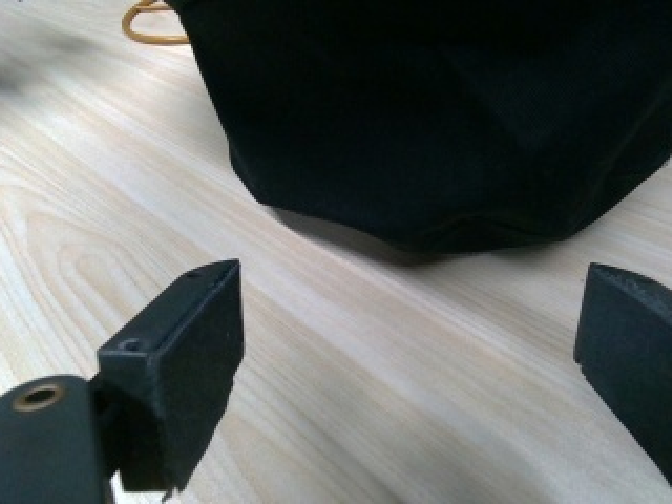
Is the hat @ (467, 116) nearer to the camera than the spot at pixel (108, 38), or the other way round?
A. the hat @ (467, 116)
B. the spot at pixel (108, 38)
A. the hat @ (467, 116)
